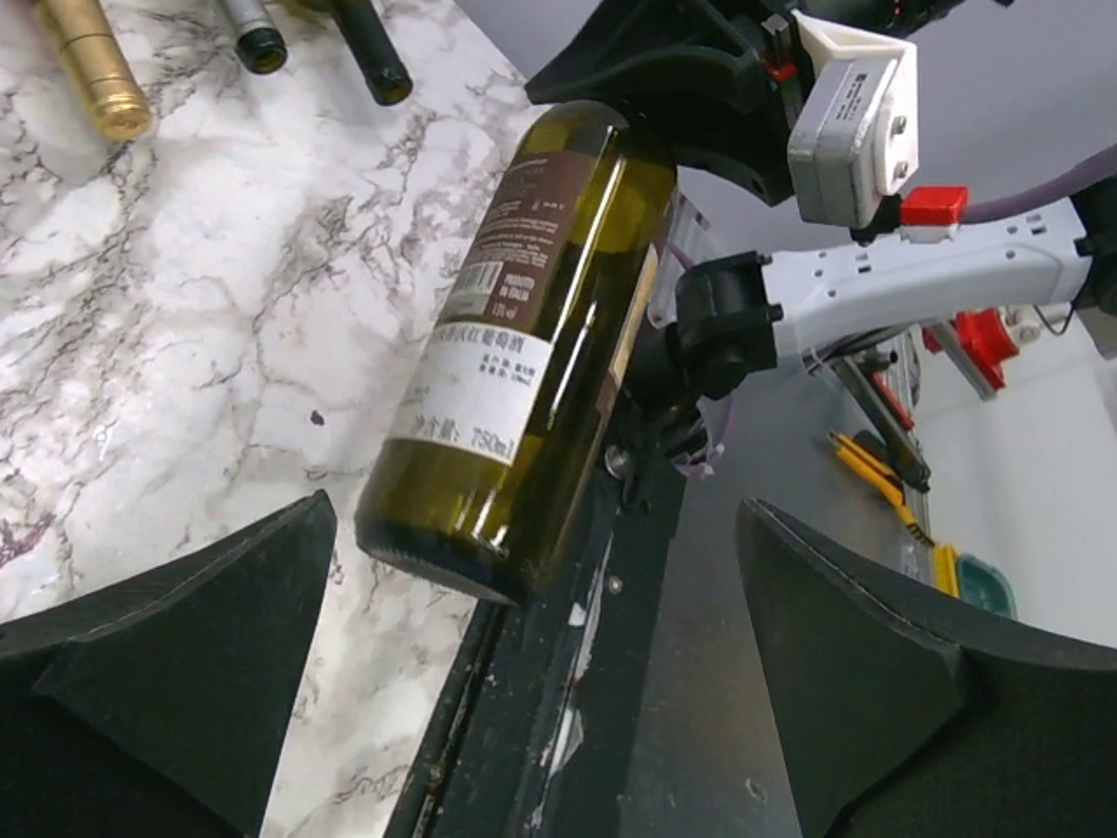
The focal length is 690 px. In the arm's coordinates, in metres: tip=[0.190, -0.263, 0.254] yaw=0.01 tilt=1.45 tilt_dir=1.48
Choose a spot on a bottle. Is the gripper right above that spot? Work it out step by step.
Bottle: pixel (482, 467)
Where the gripper would land: (215, 680)
Gap right in the picture ≈ 0.019 m
Gap up in the picture ≈ 0.041 m
Picture right, in the arm's axes = (cos(yaw), sin(yaw)) = (cos(0.01), sin(0.01)) = (1.000, 0.010)
Picture up, in the arm's axes = (-sin(yaw), cos(yaw)) = (-0.010, 1.000)
Move = gap right * picture right + gap up * picture up = 0.019 * (1.000, 0.010) + 0.041 * (-0.010, 1.000) = (0.019, 0.041) m
Target = tip + move = (0.190, -0.263) + (0.019, 0.041) = (0.209, -0.222) m
Length of the move = sqrt(0.019^2 + 0.041^2) = 0.045 m
Lined up (within 0.02 m)? 0.045 >= 0.02, so no
